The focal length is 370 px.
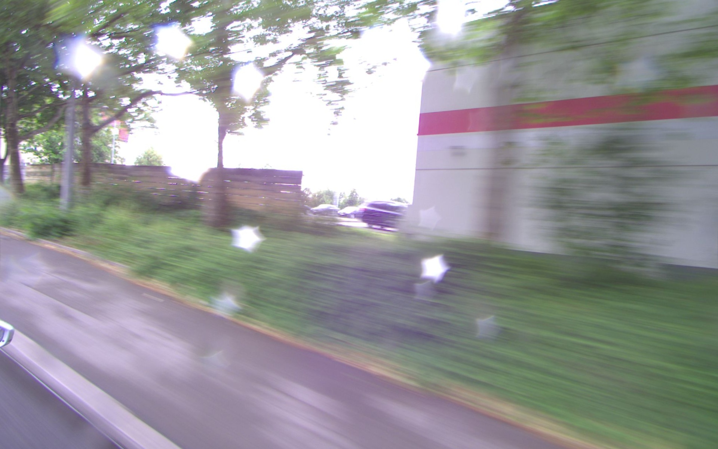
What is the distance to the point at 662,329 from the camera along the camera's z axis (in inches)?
126

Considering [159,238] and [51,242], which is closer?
[159,238]

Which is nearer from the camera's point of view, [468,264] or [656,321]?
[656,321]

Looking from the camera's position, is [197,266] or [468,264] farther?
[197,266]

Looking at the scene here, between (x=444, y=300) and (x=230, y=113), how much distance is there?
306cm

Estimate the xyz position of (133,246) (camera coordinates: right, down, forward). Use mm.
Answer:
(-4695, 229, 7632)

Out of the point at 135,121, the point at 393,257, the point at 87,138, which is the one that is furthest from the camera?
the point at 135,121

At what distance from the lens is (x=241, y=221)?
1234 centimetres

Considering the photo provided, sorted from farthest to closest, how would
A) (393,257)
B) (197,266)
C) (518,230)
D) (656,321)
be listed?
(518,230) > (197,266) > (393,257) > (656,321)

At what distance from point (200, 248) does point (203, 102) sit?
3.83 metres

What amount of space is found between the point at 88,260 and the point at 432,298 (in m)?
7.29

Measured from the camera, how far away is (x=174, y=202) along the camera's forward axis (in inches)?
576

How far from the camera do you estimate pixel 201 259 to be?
20.8 feet

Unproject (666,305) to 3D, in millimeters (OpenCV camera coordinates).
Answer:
(3216, 717, 3878)

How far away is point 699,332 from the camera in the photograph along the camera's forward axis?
126 inches

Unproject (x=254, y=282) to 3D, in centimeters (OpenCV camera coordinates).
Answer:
(-154, 67, 539)

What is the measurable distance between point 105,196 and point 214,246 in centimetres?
1281

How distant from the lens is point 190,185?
15.4m

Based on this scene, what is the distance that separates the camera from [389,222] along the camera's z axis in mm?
11946

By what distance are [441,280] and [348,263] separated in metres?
1.19

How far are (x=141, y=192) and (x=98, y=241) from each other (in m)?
7.38

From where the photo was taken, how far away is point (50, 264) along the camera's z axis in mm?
6944

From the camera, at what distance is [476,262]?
5049 millimetres
